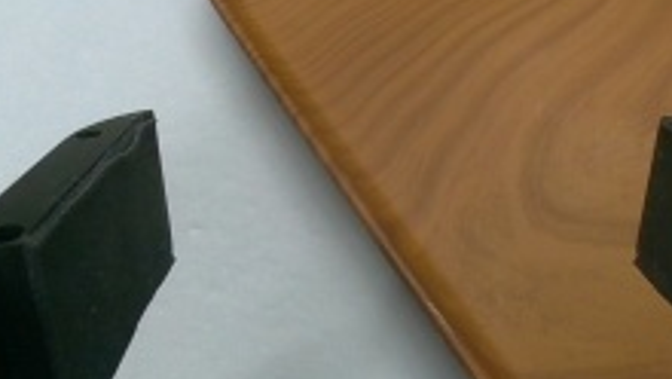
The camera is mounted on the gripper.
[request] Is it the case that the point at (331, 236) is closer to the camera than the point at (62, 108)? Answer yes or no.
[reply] Yes
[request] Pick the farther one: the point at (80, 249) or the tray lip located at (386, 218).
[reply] In terms of distance to the camera, between the point at (80, 249) and the tray lip located at (386, 218) the larger belongs to the tray lip located at (386, 218).
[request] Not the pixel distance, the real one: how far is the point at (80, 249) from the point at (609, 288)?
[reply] As the crow flies, the point at (80, 249) to the point at (609, 288) is 11 cm.
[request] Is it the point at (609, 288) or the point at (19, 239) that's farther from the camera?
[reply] Of the point at (609, 288) and the point at (19, 239), the one farther from the camera is the point at (609, 288).
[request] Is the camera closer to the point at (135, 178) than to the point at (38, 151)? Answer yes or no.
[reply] Yes
